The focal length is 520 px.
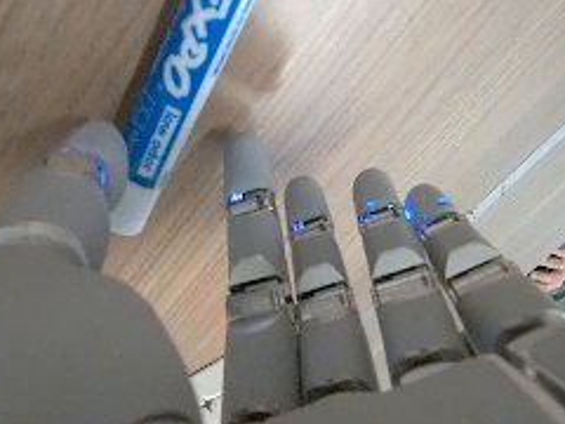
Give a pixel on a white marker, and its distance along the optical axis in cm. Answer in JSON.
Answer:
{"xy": [210, 3], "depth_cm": 12.3}

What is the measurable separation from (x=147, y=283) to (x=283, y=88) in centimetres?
8.7

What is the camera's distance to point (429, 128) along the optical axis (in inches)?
9.96

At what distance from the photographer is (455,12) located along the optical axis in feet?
0.680

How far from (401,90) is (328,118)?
3.6cm

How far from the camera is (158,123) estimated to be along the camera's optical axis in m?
0.135

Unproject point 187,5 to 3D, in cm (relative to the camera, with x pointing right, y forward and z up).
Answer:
(-2.3, 12.5, 4.4)

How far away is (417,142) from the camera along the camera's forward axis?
255mm

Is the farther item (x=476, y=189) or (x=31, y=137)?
(x=476, y=189)

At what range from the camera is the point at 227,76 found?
159 mm

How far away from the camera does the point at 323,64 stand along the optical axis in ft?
0.596

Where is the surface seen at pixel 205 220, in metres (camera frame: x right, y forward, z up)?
(-0.030, 0.197, -0.003)

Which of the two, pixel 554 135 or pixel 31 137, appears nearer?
pixel 31 137

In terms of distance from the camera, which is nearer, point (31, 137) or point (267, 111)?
point (31, 137)

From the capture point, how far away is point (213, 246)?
8.31 inches

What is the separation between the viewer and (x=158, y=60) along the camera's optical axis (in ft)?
0.429

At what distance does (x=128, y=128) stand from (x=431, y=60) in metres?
0.129
